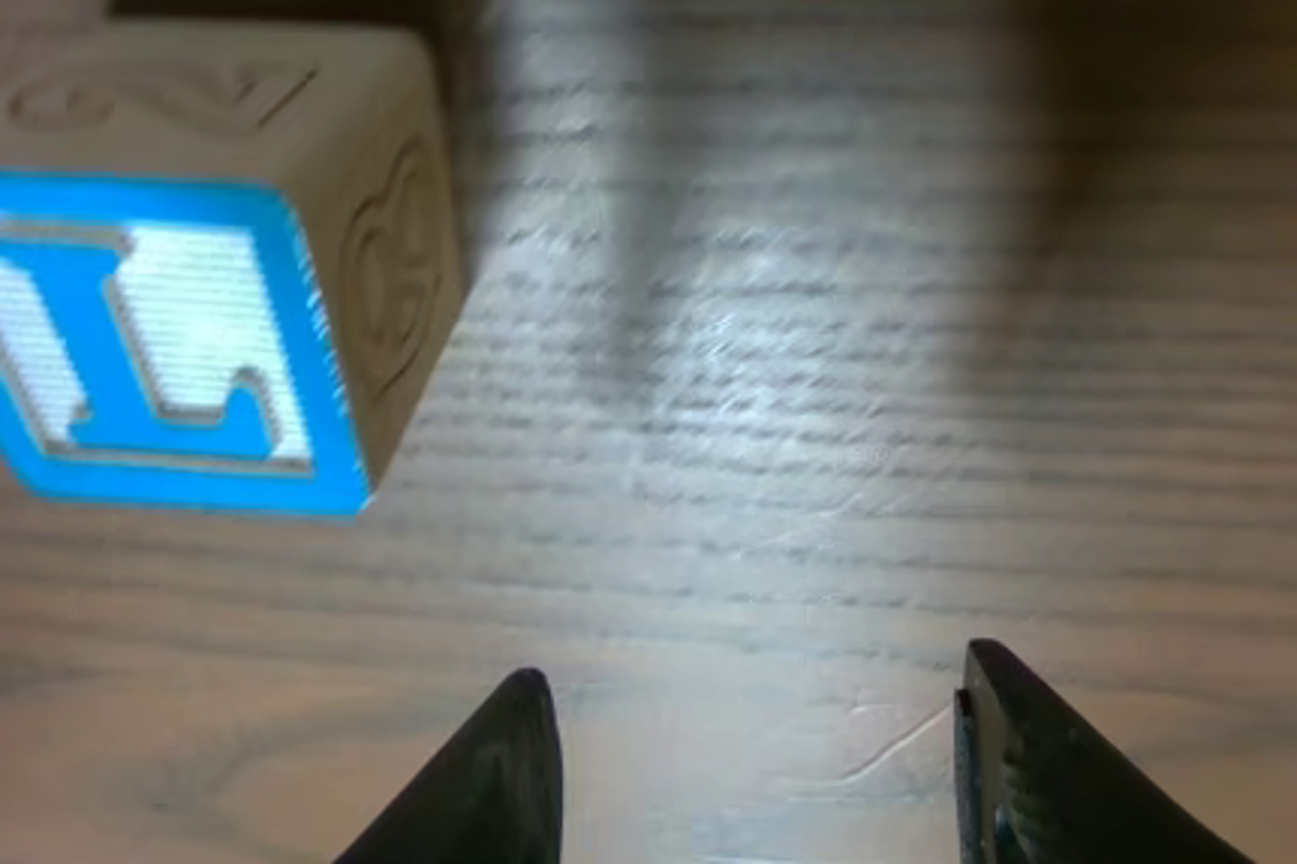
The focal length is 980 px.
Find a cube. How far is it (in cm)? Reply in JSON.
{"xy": [170, 233], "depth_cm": 6.4}
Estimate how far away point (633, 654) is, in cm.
13.9
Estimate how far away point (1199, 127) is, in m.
0.087
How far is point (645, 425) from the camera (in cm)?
11.2
